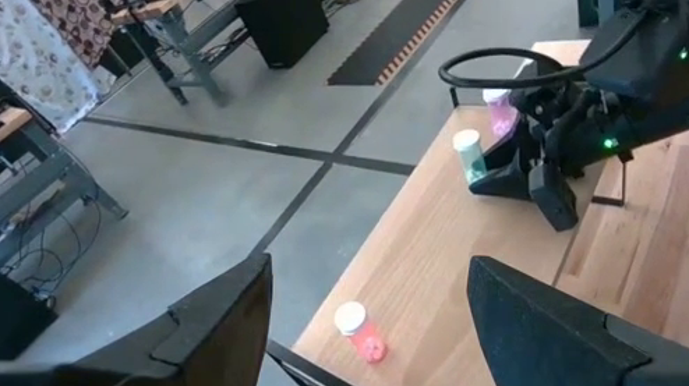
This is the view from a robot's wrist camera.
The distance between the lens and the pink medicine bottle seen at [354, 325] is 363mm.
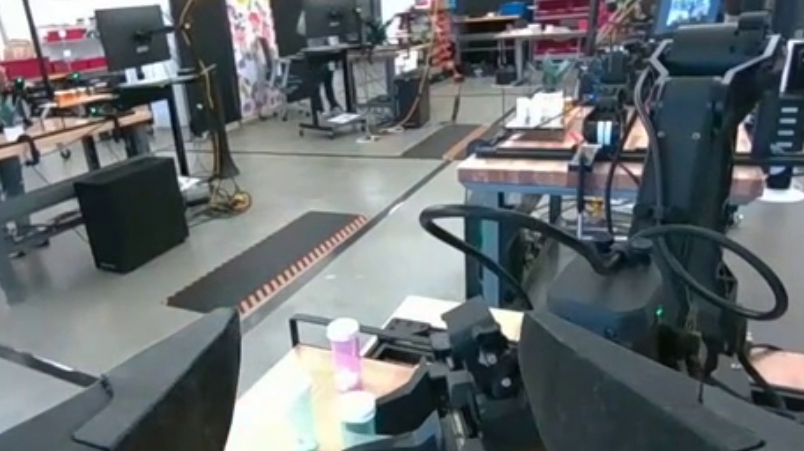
The distance between the lens and the bottle seen at [342, 332] is 480mm.
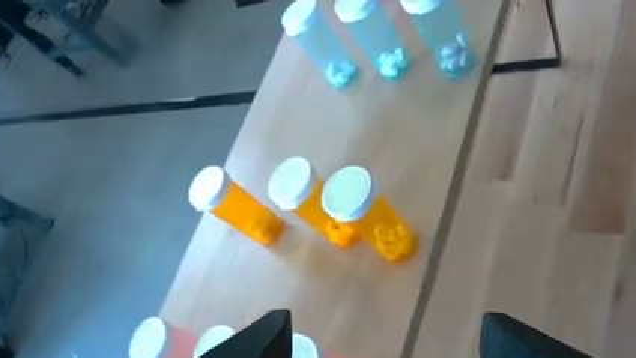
The distance between the lens and the white cap seen at [349, 194] is 226mm.
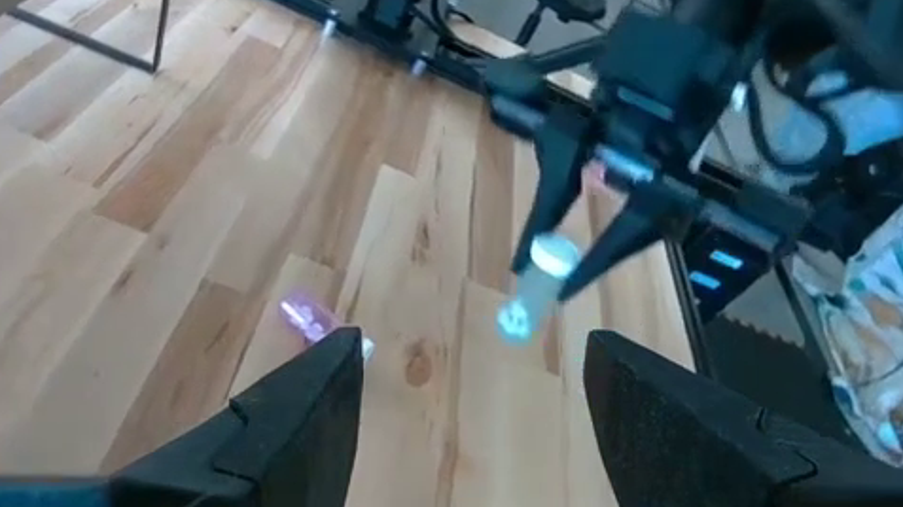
The distance between the lens and the pink bottle seen at [301, 311] is 408mm.
